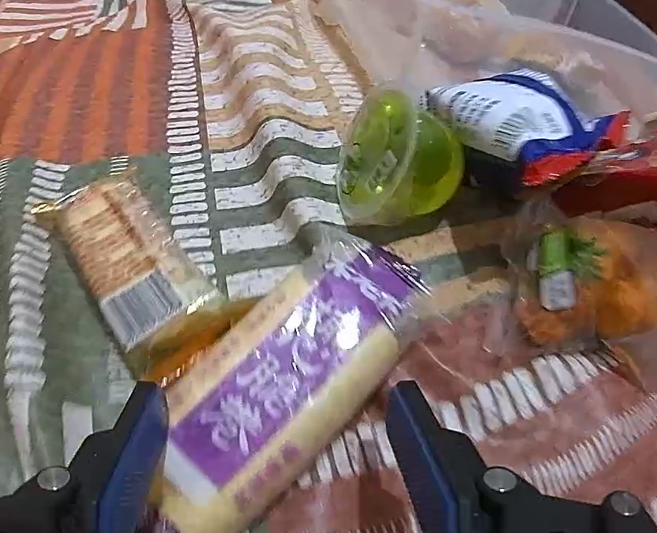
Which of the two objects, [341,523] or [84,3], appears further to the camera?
[84,3]

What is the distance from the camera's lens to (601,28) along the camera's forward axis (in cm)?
30.6

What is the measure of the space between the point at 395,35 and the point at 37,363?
21.0 cm

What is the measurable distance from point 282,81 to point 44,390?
190 millimetres

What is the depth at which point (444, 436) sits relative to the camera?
0.298 ft

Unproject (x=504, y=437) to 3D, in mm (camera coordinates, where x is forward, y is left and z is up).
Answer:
(133, -58, -55)

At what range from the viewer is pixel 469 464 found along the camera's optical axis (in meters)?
0.082

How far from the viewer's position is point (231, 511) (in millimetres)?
109

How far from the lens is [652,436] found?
127 millimetres

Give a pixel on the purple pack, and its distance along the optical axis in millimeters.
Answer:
(285, 396), 123 millimeters

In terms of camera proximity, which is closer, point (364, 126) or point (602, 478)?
point (602, 478)

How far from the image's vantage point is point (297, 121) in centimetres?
21.6

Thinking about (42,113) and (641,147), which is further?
(42,113)

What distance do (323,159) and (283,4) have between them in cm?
18.0

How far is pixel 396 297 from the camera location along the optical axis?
14.5 cm

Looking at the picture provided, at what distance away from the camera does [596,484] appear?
0.118 m

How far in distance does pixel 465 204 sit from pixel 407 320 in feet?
0.257

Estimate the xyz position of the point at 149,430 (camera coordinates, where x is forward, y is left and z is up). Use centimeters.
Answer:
(9.4, 4.1, -3.8)
